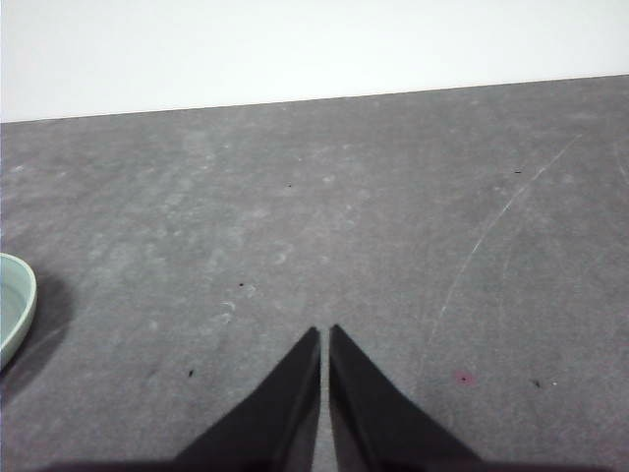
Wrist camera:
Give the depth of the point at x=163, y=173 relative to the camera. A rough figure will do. ~0.52 metres
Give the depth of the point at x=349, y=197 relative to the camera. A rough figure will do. ~0.43 metres
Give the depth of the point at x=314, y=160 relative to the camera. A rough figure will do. ~0.51 metres
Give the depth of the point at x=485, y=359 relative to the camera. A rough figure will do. ~0.26 metres
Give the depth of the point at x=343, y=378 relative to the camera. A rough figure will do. ~0.09 metres
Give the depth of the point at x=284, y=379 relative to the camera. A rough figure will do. ~0.09 metres
